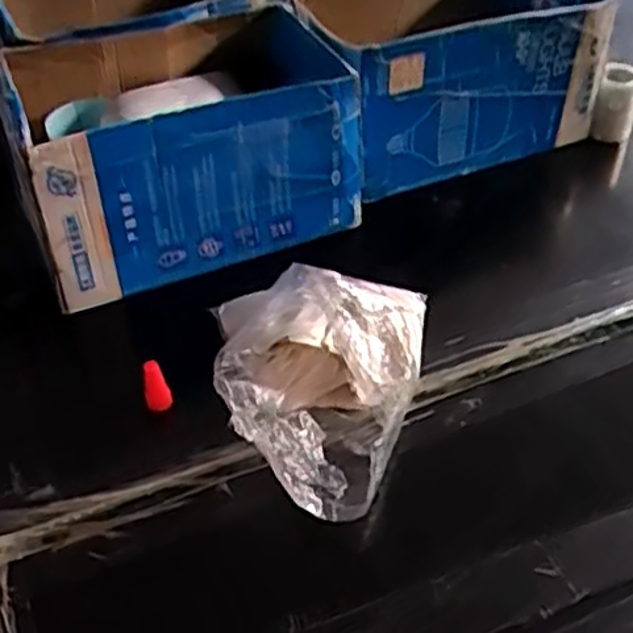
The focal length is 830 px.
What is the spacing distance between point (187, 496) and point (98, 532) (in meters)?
0.060

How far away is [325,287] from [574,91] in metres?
0.372

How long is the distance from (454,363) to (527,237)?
0.294 m

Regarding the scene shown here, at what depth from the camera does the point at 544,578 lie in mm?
518

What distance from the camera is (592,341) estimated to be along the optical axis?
2.161ft

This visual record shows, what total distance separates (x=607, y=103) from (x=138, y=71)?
0.470 m

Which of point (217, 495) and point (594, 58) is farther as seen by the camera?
point (594, 58)

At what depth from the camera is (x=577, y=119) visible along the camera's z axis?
844 millimetres

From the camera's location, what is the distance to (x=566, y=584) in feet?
1.693

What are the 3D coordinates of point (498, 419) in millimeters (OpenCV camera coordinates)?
(132, 75, 604)

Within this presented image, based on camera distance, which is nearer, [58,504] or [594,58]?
[58,504]

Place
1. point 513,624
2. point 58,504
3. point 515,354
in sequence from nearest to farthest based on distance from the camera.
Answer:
point 513,624 < point 58,504 < point 515,354

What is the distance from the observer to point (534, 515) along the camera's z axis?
21.49 inches

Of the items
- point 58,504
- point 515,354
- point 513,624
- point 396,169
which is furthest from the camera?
point 396,169

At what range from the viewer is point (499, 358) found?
0.644m

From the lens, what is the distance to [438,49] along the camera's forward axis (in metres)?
0.729

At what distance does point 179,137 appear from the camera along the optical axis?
631 mm

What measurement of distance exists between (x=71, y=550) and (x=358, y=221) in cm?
38.4

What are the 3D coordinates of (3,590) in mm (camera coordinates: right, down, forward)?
(-191, 168, 524)

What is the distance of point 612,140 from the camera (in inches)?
34.33

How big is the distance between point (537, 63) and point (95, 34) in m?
0.404

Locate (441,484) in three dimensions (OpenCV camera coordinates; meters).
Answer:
(0.085, 0.115, 0.568)

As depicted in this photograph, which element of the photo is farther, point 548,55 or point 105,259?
point 548,55
